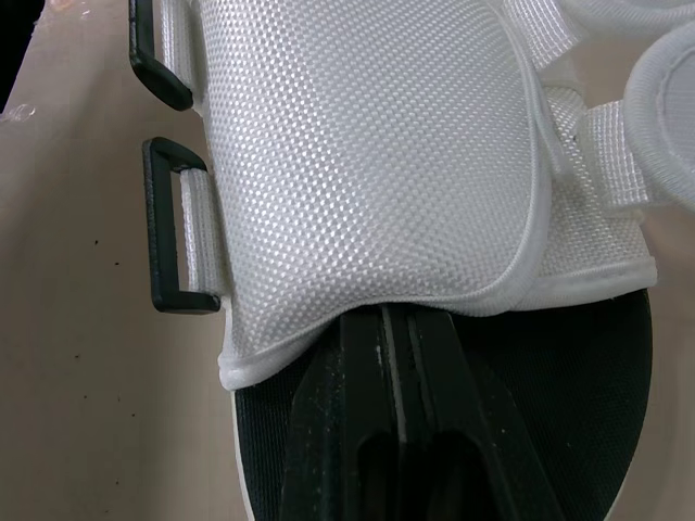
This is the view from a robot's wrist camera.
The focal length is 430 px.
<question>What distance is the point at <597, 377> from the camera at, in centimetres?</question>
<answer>9.4</answer>
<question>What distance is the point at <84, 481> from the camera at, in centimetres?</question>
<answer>10.5</answer>
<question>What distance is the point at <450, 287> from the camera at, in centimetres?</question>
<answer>7.1</answer>
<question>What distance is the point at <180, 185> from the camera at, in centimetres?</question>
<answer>8.4</answer>
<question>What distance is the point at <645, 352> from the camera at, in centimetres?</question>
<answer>9.8</answer>
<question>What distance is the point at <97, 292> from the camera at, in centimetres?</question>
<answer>12.8</answer>
